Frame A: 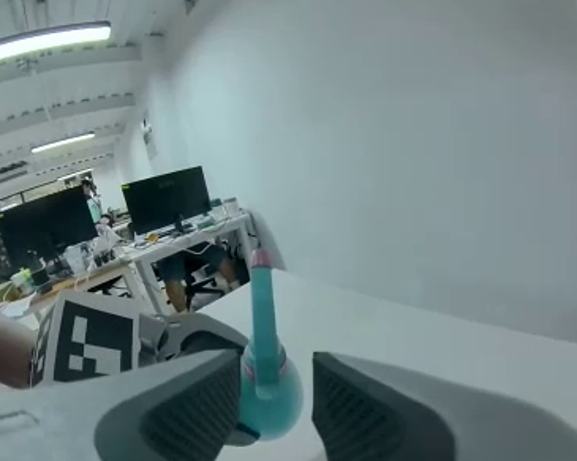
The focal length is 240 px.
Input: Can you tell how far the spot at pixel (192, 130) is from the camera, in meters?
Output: 2.18m
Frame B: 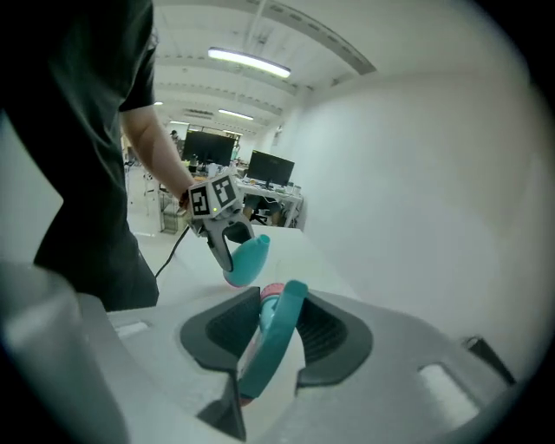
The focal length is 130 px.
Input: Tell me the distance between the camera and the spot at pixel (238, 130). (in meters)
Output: 4.39m
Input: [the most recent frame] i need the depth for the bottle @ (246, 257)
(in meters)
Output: 0.25m
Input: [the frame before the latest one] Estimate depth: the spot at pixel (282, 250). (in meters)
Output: 1.84m
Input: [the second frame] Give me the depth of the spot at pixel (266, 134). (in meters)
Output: 4.33m
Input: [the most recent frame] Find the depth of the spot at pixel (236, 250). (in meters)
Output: 0.27m
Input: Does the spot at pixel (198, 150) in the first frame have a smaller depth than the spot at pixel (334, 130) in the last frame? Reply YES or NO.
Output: NO
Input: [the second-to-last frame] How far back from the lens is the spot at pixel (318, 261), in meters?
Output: 1.60m
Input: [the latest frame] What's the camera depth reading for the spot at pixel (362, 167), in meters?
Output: 1.09m
